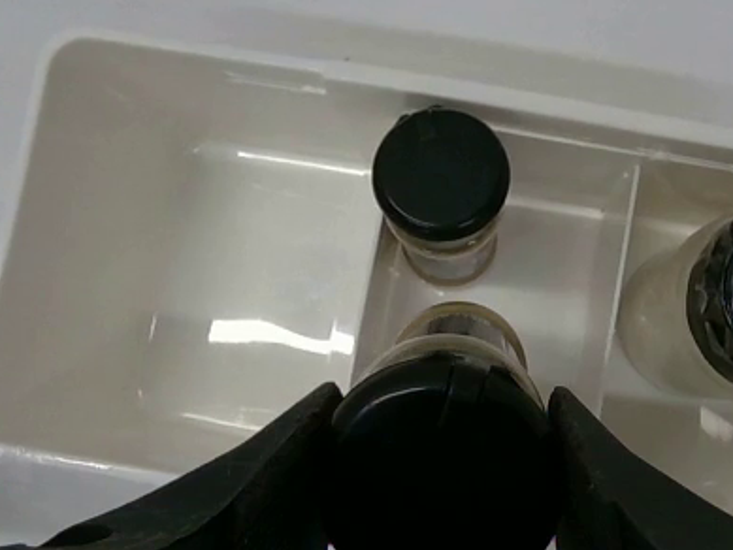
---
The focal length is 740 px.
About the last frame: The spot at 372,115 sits 269 millimetres from the camera.
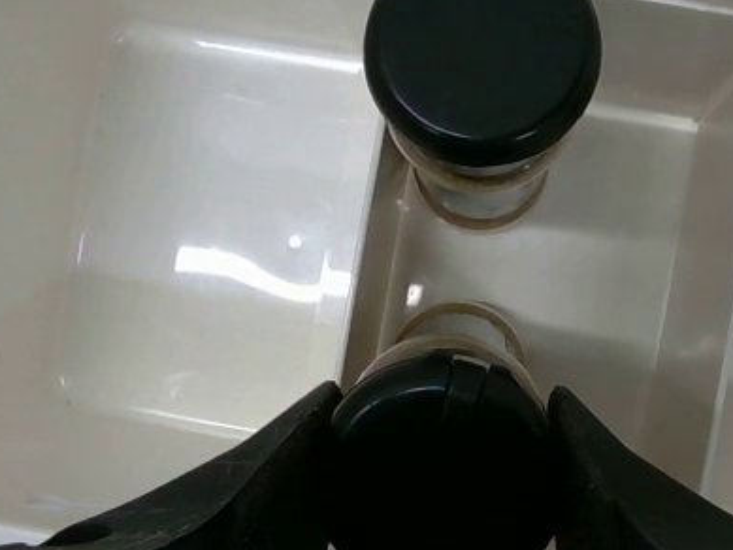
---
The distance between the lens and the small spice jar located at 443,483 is 112 millimetres.
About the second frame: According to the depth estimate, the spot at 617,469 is 94 millimetres from the camera.
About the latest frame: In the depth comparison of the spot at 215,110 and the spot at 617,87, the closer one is the spot at 617,87.
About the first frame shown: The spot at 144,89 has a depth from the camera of 287 millimetres.
